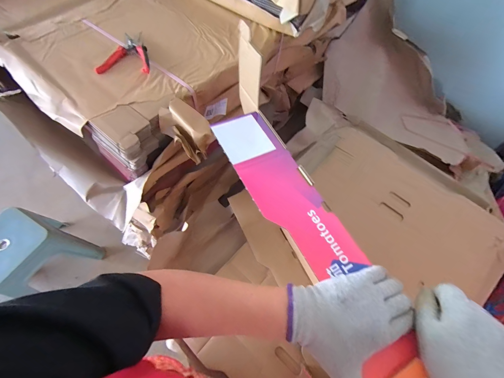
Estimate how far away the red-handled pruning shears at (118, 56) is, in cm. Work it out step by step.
Edges: (94, 69), (149, 69)
True span parallel to the image plane ≈ 14.1 cm
Span in pixels = 149 − 94 = 55 px
Focal length ≈ 240 px
Depth = focal length × true span ÷ span in pixels = 240 × 14.1 ÷ 55 = 61.5 cm
